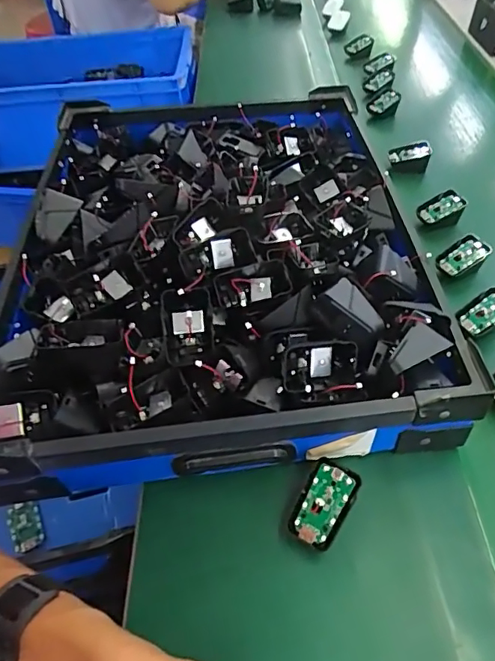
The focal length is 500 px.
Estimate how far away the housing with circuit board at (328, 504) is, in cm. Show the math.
Edges: (341, 466), (303, 543)
True size ~ 7.2 cm
Size in pixels = sqrt((341 - 303)**2 + (543 - 466)**2) = 86 px
Distance from the camera = focal length * true size / size in pixels = 500 * 7.2 / 86 = 41.9 cm
